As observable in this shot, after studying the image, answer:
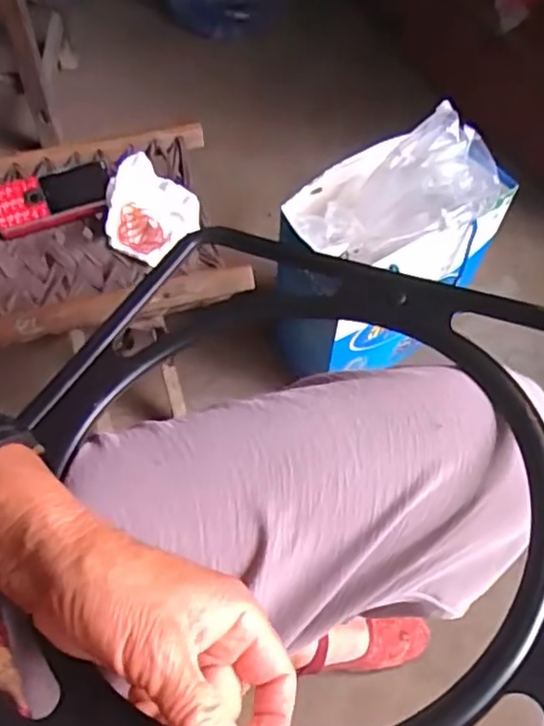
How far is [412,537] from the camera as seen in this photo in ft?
1.097

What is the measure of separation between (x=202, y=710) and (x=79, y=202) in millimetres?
552

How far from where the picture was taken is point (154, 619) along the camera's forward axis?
0.866 ft

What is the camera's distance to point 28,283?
64.9 centimetres

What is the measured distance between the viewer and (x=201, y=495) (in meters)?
0.327

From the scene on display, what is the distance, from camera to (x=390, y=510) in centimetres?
32.7

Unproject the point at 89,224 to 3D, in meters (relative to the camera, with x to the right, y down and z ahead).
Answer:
(-0.191, -0.138, 0.696)

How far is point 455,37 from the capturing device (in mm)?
1477

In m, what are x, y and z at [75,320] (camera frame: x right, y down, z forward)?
(-0.182, -0.034, 0.609)

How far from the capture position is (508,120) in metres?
1.151

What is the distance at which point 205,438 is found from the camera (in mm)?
352

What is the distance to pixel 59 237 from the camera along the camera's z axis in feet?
2.240

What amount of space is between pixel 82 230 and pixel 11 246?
7.3 cm

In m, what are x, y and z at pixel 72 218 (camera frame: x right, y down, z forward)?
(-0.207, -0.142, 0.689)
